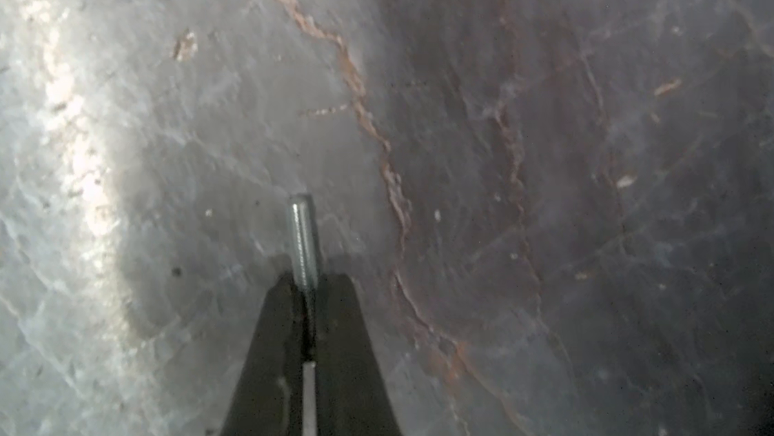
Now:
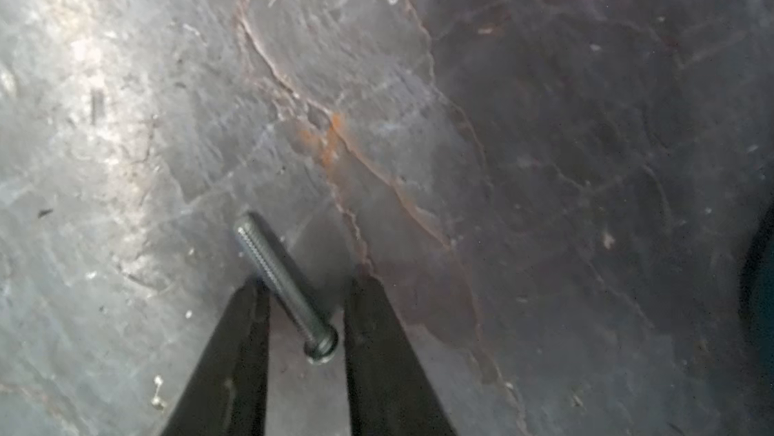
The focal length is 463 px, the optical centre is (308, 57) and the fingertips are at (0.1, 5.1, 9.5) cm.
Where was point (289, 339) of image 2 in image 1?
out of view
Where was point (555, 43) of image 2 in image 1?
[633, 284]
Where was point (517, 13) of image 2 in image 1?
[606, 263]
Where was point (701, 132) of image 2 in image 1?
[736, 347]
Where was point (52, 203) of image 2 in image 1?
[217, 423]
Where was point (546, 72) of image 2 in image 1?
[625, 306]
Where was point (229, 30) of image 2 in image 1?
[384, 281]
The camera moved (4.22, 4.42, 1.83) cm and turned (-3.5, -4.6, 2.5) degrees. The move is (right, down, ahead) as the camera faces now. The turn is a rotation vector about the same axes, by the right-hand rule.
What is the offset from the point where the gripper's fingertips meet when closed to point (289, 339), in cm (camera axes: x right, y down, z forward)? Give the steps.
In image 1: out of view, so can't triangulate
Depth by eye ≈ 10.3 cm
Right of the camera ≈ -0.4 cm
Down from the camera ≈ 5.9 cm
From the fingertips = (right, down, depth) − fingertips = (-0.4, 5.9, 10.3) − (0.1, 5.1, 9.5) = (-0.5, 0.8, 0.8) cm
Is that point where the fingertips would close? maybe
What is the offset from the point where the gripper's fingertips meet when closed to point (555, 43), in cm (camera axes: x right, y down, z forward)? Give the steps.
In image 1: (633, 284)
Lens distortion: small, but non-square pixels can throw off triangulation
Depth by eye ≈ 9.2 cm
Right of the camera = (x − centre x) × depth ÷ focal length = (555 − 308) × 9.2 ÷ 463 = 4.9 cm
Down from the camera = (y − centre y) × depth ÷ focal length = (43 − 57) × 9.2 ÷ 463 = -0.3 cm
From the fingertips = (right, down, depth) − fingertips = (4.9, -0.3, 9.2) − (0.1, 5.1, 9.5) = (4.8, -5.4, -0.3) cm
Is that point where the fingertips would close? no
